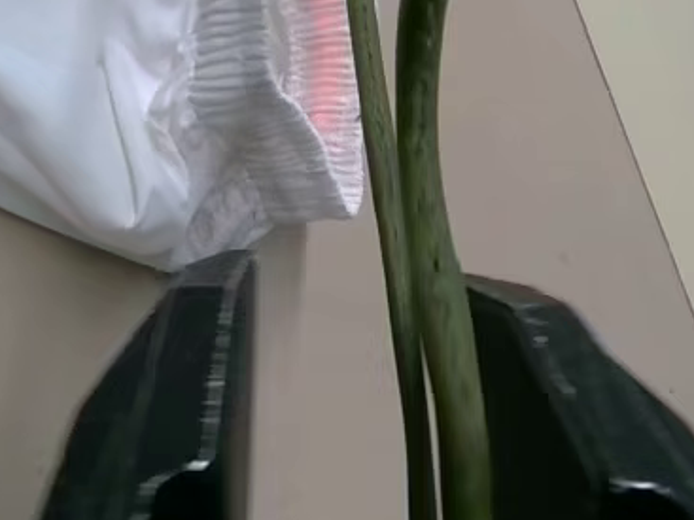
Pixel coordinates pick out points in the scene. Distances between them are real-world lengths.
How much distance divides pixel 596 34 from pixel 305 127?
0.279 metres

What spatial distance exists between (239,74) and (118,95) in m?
0.040

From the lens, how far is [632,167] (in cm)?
38.5

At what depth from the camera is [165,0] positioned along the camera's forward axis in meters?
0.165

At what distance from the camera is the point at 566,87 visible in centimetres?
36.1

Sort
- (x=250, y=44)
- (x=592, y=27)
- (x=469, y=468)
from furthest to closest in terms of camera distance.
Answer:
1. (x=592, y=27)
2. (x=250, y=44)
3. (x=469, y=468)

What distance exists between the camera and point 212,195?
0.179 meters

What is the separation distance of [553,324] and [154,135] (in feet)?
0.408

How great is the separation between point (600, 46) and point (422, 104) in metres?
0.345

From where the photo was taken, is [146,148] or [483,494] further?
[146,148]

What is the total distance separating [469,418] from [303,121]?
100 millimetres

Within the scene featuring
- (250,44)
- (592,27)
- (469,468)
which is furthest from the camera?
(592,27)

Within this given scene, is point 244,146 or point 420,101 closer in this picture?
point 420,101

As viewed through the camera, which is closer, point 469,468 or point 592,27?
point 469,468

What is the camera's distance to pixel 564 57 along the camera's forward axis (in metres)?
0.364

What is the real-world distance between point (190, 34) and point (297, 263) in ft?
0.289

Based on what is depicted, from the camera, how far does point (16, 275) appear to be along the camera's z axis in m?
0.189

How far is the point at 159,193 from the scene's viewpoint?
0.565 ft

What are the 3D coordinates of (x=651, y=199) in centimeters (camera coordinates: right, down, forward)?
(15.5, -3.1, 39.0)

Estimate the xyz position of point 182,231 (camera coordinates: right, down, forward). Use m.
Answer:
(-0.040, -0.007, 0.179)

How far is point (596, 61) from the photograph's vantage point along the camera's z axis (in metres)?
0.383

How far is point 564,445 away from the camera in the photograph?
0.064 metres

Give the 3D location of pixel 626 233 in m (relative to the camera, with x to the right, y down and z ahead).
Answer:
(0.135, -0.013, 0.370)
